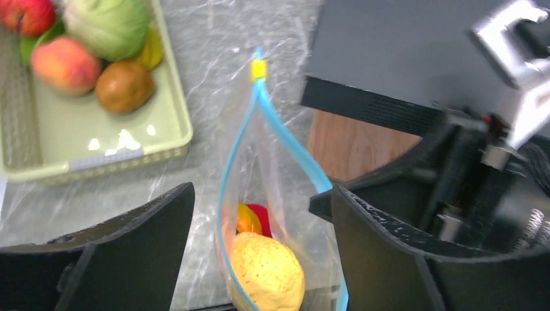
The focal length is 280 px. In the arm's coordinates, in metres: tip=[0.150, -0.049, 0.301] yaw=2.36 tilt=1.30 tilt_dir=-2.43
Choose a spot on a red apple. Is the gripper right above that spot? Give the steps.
Red apple: pixel (27, 15)
Where the gripper would land: (218, 243)
Gap right in the picture ≈ -0.285 m
Gap up in the picture ≈ 0.275 m
Picture right, in the arm's axes = (cos(yaw), sin(yaw)) = (cos(2.36), sin(2.36)) = (-0.710, 0.704)
Picture up, in the arm's axes = (-sin(yaw), cos(yaw)) = (-0.704, -0.710)
Move = gap right × picture right + gap up × picture up = -0.285 × (-0.710, 0.704) + 0.275 × (-0.704, -0.710) = (0.009, -0.396) m
Target = tip + move = (0.150, -0.049) + (0.009, -0.396) = (0.159, -0.445) m
Length of the move = √(0.009² + (-0.396)²) = 0.396 m
Lined up (within 0.02 m)? 0.396 ≥ 0.02, so no
